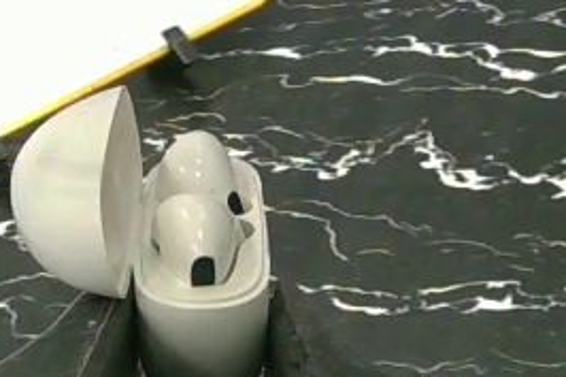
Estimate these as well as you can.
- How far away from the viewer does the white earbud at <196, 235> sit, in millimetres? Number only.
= 124
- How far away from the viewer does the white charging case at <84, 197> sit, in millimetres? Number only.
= 120
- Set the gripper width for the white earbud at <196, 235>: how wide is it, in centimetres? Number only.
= 1.4
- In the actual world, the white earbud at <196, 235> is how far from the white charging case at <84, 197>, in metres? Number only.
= 0.018
